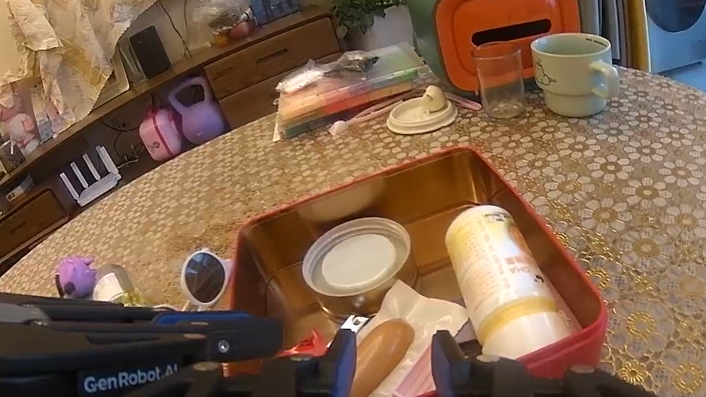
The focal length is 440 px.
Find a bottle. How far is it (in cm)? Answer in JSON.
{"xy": [512, 306], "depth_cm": 20.1}
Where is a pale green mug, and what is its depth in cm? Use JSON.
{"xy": [577, 76], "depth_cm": 38.8}
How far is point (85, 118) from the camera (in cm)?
148.3
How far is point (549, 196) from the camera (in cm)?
34.3
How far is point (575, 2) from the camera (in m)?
0.43
